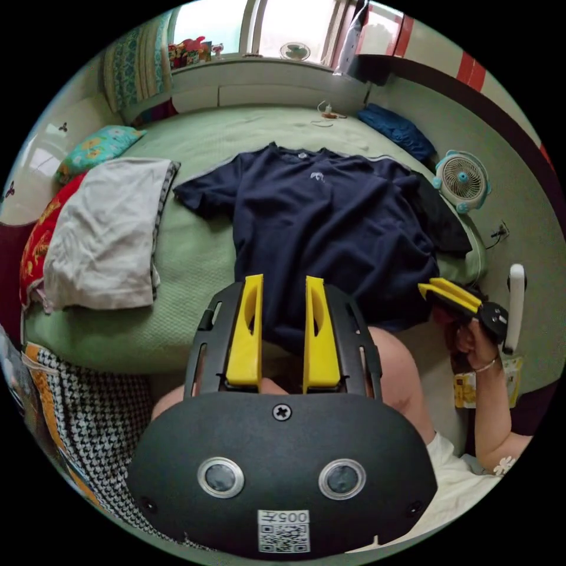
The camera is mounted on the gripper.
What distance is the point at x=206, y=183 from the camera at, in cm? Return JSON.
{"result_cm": 33.1}

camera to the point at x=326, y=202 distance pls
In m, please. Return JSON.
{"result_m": 0.335}

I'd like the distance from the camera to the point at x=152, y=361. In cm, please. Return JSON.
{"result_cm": 23.5}

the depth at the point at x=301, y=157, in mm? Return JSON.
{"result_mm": 419}

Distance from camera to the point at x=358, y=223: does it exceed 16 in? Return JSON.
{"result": false}

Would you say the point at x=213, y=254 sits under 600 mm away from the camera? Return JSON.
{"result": true}

